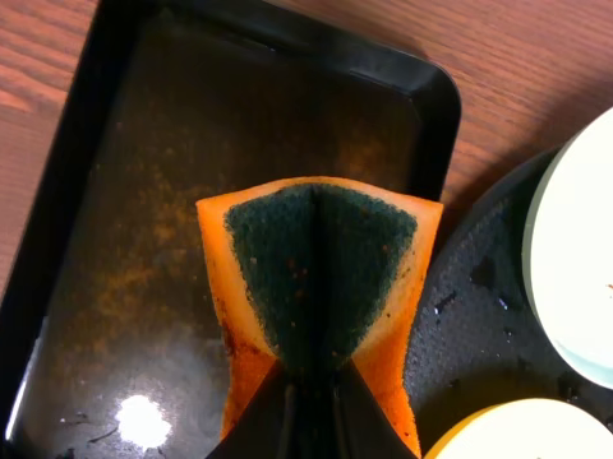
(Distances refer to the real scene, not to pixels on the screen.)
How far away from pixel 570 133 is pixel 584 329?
0.428ft

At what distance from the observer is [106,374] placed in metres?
0.221

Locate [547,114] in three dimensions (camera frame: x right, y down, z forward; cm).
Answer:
(16.1, -7.8, 27.4)

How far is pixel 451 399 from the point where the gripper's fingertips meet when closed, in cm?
19.5

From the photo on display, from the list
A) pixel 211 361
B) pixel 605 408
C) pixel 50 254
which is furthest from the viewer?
pixel 605 408

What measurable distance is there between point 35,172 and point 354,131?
0.177 metres

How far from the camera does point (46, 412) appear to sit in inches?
8.46

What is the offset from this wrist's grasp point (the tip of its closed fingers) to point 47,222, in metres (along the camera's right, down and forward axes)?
(-0.123, -0.037, 0.101)

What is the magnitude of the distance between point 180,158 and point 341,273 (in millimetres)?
173

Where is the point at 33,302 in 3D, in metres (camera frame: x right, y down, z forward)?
(-0.133, 0.036, 0.202)

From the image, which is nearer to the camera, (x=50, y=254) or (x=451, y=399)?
(x=50, y=254)

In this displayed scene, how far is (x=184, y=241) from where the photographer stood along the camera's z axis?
229mm

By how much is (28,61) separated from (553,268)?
0.321 m

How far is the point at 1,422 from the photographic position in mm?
205

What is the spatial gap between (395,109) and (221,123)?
10.4 centimetres

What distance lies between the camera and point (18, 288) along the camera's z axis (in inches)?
7.40

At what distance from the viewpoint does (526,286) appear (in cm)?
23.8

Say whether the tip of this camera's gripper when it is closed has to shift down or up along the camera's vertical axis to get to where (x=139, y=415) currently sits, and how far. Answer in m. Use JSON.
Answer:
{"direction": "down", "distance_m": 0.066}

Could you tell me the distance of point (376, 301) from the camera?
82mm

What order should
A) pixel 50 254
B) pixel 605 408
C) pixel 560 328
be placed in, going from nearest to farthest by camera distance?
1. pixel 50 254
2. pixel 560 328
3. pixel 605 408

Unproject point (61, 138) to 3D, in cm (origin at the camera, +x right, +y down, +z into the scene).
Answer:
(-11.2, -4.2, 19.1)

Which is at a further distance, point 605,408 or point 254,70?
point 605,408

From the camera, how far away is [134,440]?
0.729 feet

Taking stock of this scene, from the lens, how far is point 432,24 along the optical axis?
0.262 m

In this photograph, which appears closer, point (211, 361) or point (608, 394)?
point (211, 361)

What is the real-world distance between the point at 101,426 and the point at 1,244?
109 mm

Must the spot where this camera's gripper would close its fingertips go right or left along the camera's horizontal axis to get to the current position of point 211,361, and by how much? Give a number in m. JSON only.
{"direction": "left", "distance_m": 0.053}
